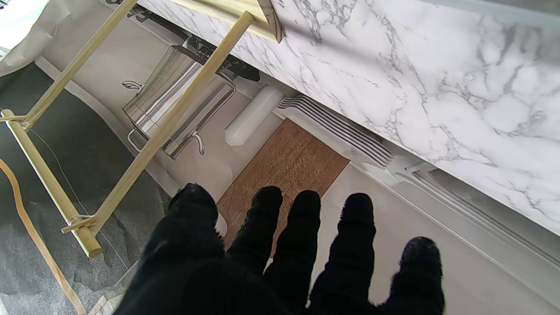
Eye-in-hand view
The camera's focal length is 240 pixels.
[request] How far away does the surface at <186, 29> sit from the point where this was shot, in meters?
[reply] Approximately 0.611 m.
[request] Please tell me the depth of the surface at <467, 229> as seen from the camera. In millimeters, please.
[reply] The depth is 371 mm.
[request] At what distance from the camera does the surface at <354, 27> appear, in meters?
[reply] 0.229 m from the camera.
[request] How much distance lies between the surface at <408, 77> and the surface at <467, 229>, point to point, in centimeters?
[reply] Around 28.3 cm, point to point.
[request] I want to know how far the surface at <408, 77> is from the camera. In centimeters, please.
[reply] 24.1 cm, roughly.
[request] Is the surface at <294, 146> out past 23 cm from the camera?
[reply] yes
